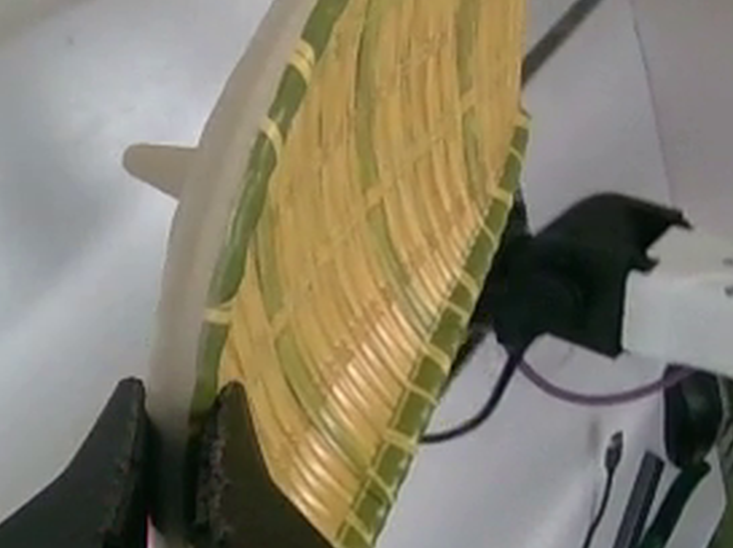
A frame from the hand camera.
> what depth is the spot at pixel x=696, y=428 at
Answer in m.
0.998
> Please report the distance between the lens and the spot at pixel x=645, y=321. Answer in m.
0.562
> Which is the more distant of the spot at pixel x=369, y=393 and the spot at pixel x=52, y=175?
spot at pixel x=52, y=175
